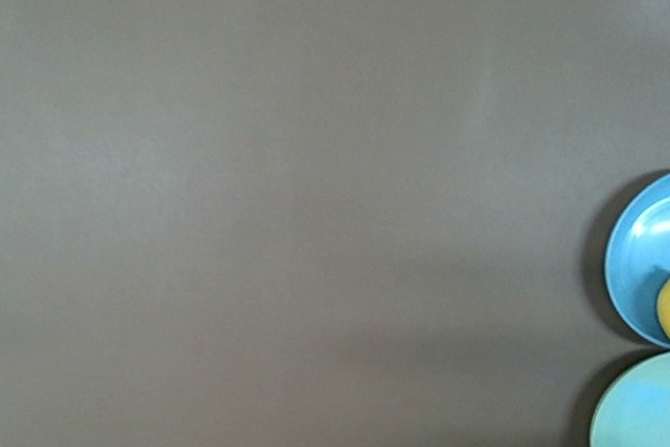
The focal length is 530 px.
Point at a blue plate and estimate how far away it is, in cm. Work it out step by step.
Location: (640, 246)
Edge pixels: (650, 184), (650, 342)
Size in the image = 342 - 184 = 158 px
True size ≈ 17.0 cm
Depth = focal length · true size / size in the image = 530 · 17.0 / 158 = 57.0 cm
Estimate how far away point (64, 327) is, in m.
0.601
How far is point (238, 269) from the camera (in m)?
0.589
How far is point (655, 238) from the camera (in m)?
0.567
